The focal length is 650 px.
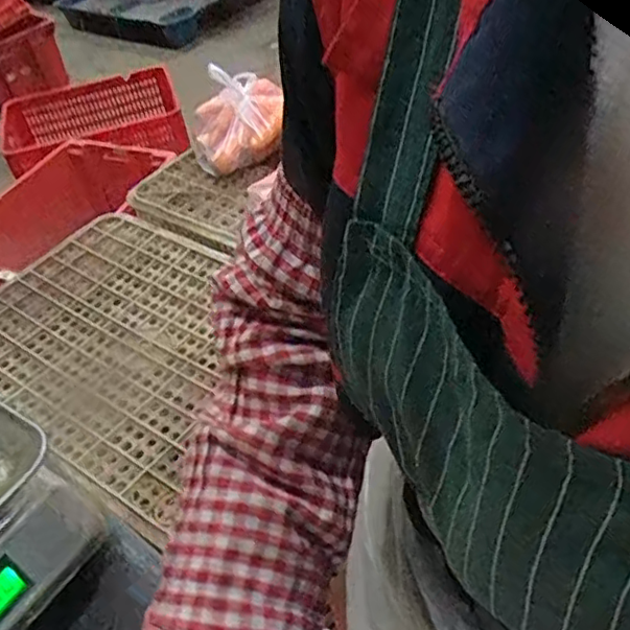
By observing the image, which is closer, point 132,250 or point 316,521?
point 316,521

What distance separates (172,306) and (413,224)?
30.68 inches

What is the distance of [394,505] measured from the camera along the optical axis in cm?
40.6

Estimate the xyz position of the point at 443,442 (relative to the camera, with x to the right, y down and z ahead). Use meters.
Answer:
(0.043, 0.043, 0.220)

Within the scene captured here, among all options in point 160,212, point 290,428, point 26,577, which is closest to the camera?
point 290,428

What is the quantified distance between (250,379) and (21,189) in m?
1.41

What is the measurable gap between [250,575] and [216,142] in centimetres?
92.8

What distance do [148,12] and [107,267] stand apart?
1.45 meters

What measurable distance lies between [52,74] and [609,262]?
216.3 centimetres

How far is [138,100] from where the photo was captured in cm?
178.7

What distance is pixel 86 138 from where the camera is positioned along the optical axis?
65.61 inches

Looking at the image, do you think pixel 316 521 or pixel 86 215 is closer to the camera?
pixel 316 521

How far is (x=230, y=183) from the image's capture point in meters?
1.12

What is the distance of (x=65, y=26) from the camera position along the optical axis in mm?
1922

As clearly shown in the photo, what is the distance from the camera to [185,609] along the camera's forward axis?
301mm

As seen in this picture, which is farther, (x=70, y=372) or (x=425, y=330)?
(x=70, y=372)

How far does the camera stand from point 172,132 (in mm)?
2049

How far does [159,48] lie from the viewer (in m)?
2.16

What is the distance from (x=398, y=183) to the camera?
0.22 meters

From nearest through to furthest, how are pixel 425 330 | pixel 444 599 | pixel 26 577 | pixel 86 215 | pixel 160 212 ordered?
1. pixel 425 330
2. pixel 444 599
3. pixel 26 577
4. pixel 160 212
5. pixel 86 215

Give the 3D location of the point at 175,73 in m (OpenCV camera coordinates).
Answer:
(-0.464, -0.800, 2.146)

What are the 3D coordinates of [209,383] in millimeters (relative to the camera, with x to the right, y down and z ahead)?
(-140, 92, 863)

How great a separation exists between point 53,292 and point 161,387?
26.3 centimetres
